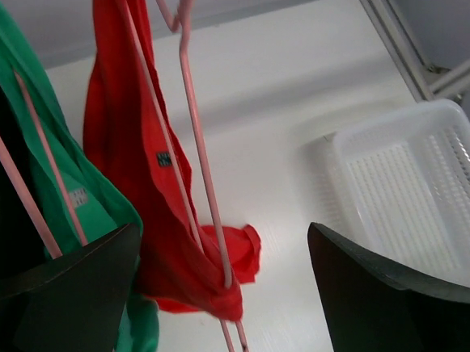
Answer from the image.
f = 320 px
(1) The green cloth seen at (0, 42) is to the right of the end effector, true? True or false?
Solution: false
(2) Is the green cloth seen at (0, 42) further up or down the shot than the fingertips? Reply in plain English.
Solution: The green cloth seen at (0, 42) is further up in the shot.
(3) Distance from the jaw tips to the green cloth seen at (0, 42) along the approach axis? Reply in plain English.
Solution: About 13.6 centimeters, forward only.
